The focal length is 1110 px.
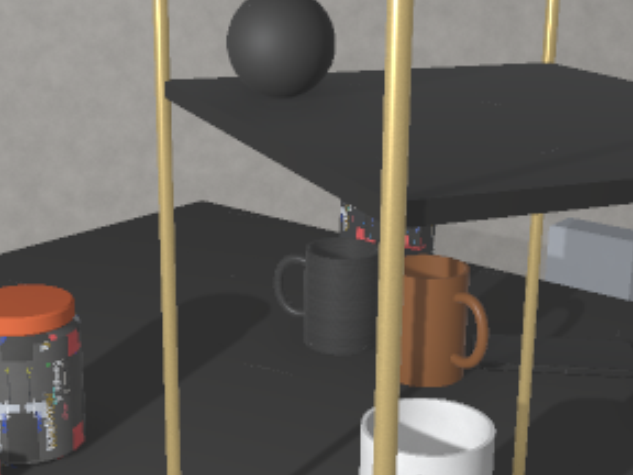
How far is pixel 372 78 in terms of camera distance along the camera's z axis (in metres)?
0.660

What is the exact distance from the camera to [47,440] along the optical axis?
85.4cm

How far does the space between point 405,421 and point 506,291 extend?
557 millimetres

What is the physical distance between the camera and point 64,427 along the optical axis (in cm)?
86.2

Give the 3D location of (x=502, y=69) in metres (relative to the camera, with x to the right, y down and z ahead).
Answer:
(0.118, -0.107, 0.705)

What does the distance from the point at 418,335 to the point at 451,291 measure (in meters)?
0.050

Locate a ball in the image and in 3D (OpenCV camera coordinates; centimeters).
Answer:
(280, 42), at (-1.8, -9.6, 55.1)

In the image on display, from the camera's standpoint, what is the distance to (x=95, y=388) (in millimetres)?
1003

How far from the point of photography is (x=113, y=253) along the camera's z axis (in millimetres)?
1391

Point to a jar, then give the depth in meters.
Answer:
(25, 374), 0.833 meters

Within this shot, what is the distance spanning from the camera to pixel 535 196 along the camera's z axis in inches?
15.89

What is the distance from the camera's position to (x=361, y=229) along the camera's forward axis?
4.052ft

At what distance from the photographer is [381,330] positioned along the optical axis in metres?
0.391

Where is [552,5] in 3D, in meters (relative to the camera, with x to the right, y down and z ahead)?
(0.155, -0.152, 0.726)
